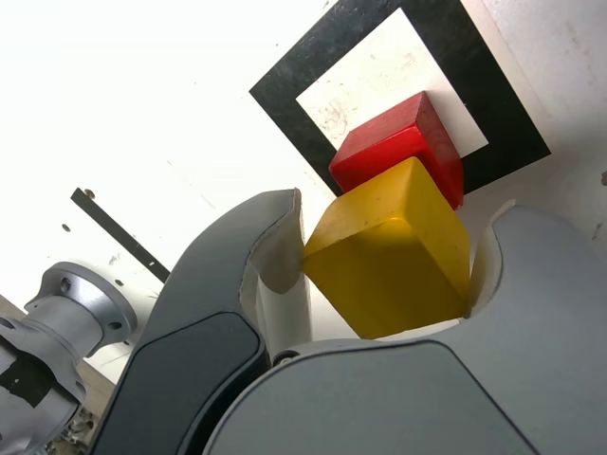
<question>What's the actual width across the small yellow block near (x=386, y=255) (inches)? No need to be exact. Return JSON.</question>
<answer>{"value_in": 2}</answer>
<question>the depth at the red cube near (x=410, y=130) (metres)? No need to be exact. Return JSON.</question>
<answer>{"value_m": 0.13}</answer>
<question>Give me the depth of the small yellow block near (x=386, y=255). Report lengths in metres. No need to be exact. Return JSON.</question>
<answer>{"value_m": 0.11}</answer>
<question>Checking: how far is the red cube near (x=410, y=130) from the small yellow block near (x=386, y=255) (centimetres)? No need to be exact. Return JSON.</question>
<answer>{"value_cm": 5}</answer>
